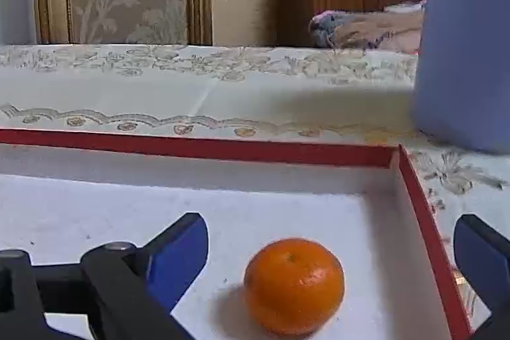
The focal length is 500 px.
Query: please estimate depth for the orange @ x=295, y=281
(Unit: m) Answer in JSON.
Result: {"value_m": 0.194}
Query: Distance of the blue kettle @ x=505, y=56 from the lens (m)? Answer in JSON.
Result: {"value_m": 0.375}
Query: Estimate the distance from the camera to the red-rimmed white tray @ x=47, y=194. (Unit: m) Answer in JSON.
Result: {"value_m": 0.291}
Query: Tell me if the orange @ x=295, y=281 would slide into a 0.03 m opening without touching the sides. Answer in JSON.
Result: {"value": false}
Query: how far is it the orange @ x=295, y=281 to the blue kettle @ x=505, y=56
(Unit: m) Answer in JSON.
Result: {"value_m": 0.260}
